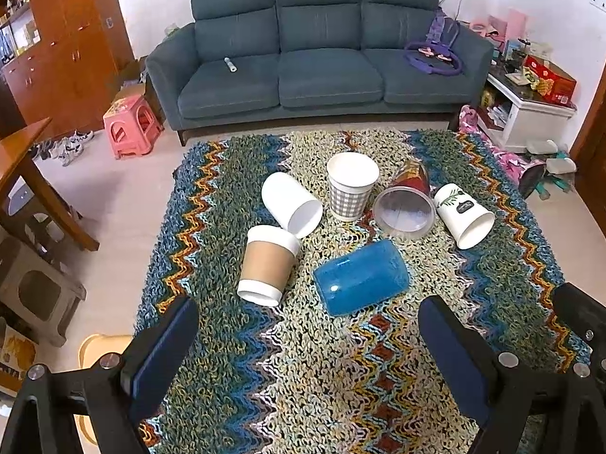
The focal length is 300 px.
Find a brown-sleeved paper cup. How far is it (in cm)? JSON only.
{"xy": [271, 253], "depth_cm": 34.0}
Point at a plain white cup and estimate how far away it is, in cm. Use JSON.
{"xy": [292, 206], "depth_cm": 38.3}
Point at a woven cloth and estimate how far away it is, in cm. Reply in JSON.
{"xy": [292, 409], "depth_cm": 27.2}
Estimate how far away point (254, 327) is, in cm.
34.0
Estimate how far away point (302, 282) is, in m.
0.376
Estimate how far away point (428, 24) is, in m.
1.602
